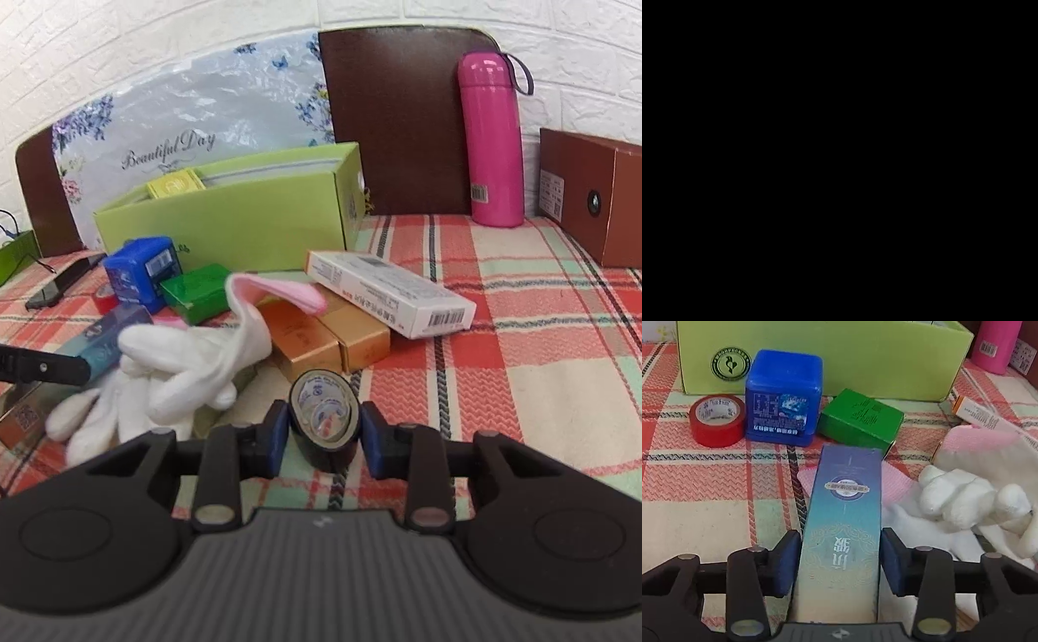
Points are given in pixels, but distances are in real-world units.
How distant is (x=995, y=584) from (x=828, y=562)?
68mm

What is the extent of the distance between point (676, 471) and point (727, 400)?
74 mm

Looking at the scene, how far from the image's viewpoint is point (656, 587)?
79 millimetres

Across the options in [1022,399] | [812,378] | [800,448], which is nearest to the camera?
[812,378]

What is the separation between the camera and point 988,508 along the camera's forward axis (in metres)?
0.177

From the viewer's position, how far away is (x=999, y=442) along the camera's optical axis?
19.4 cm

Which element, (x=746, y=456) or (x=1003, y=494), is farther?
(x=746, y=456)

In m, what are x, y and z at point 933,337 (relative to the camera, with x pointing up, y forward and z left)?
(0.134, 0.268, -0.089)

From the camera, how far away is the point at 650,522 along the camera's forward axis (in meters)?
0.177

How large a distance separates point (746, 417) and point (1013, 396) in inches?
14.68

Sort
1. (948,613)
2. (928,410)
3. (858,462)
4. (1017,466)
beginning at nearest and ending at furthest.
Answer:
(948,613), (858,462), (1017,466), (928,410)

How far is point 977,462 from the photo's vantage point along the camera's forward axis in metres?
0.214

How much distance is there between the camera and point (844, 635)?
6.1cm

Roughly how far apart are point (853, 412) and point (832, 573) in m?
0.163

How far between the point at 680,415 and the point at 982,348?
1.435 ft

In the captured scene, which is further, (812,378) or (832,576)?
(812,378)

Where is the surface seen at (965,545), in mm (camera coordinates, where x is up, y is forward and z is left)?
(-40, 182, -77)

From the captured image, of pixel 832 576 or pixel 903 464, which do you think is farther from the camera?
pixel 903 464

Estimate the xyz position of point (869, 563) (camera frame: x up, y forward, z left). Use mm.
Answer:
(-34, 126, -12)

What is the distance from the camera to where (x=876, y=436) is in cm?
24.2

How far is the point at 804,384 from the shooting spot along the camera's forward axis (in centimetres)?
21.1

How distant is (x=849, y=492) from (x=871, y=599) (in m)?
0.054

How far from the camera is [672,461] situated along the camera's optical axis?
8.36 inches
